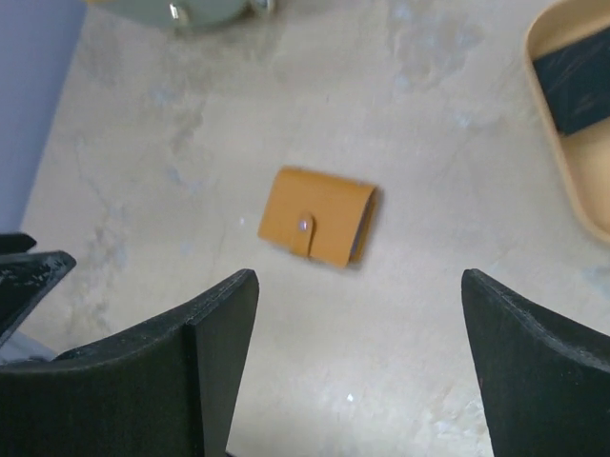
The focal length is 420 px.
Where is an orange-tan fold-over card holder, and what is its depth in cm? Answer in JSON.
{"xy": [320, 207], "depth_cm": 38.0}
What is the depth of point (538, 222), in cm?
32.1
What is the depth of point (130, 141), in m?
0.54
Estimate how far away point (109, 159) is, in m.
0.55
